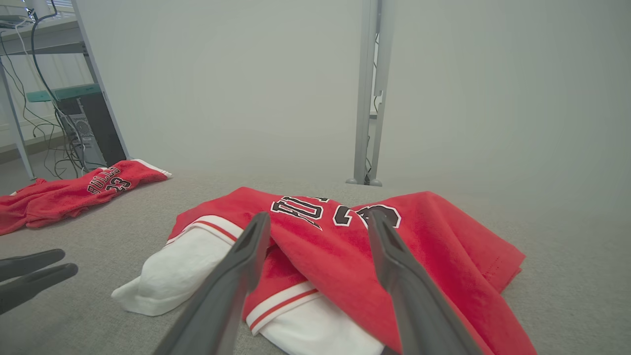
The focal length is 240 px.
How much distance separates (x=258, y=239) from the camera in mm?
88

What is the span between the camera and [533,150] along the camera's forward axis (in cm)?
59.6

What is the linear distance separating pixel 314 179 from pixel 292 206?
0.541 meters

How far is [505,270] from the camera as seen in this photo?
0.209 metres

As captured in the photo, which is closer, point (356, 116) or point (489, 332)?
point (489, 332)

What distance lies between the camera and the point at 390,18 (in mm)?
570

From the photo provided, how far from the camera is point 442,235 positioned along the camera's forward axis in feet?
0.764

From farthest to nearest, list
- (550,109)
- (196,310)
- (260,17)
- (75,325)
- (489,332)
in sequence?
(260,17) > (550,109) > (75,325) > (489,332) > (196,310)

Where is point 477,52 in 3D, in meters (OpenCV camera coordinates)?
(0.371, -0.332, 0.545)

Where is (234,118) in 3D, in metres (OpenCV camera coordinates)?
(-0.268, -0.261, 0.806)

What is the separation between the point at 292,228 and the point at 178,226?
0.512 ft

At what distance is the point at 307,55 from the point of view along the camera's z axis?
2.151ft

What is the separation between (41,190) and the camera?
34.5cm

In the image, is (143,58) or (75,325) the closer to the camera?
(75,325)

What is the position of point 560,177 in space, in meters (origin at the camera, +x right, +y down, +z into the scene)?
(0.627, -0.051, 0.602)

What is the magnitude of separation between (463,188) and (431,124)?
210 mm

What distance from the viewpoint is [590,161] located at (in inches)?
22.22

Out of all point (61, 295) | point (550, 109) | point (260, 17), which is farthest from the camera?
point (260, 17)

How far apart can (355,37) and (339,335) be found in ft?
2.182

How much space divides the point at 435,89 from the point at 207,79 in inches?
26.56

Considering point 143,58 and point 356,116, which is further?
point 143,58

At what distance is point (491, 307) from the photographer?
0.575 ft

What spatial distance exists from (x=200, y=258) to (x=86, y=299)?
132mm
